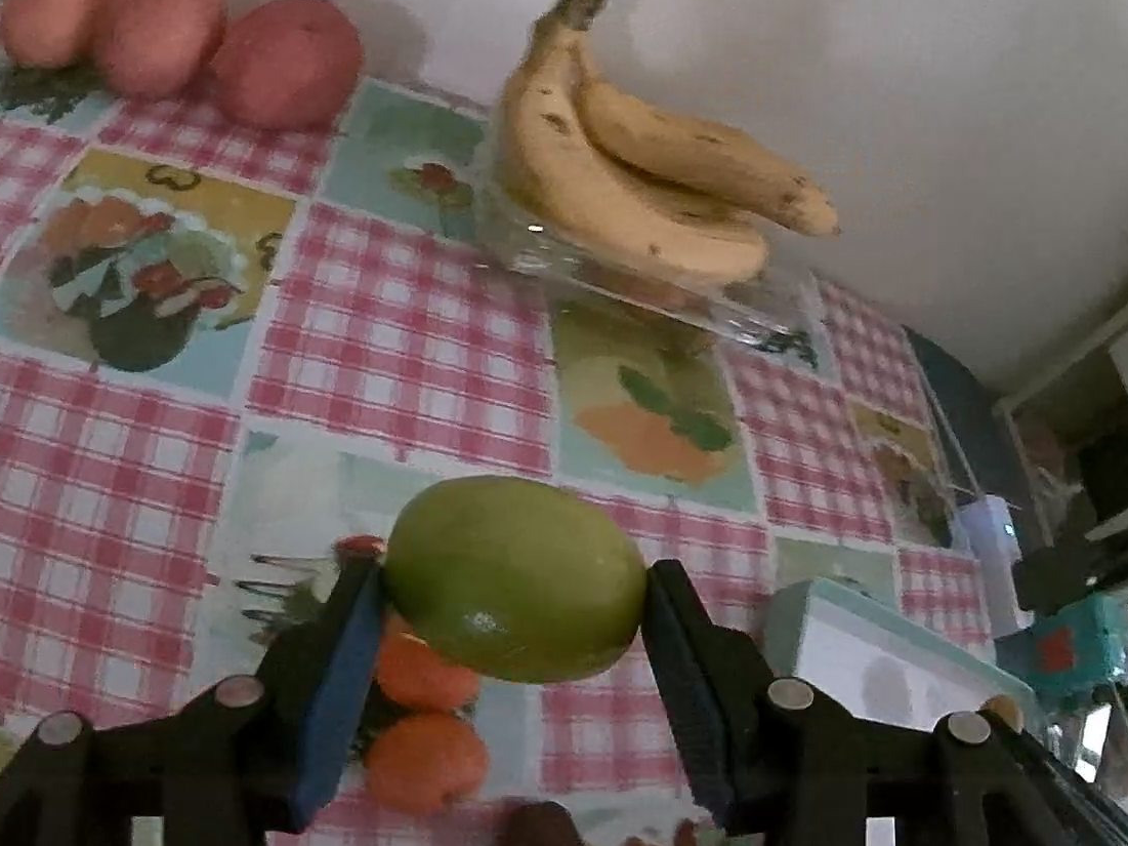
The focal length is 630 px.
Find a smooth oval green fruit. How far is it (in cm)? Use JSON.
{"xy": [516, 579], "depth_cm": 10.1}
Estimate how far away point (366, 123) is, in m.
0.33
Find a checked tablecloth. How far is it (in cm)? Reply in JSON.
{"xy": [65, 443], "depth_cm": 18.2}
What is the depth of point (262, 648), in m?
0.18
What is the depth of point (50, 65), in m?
0.24
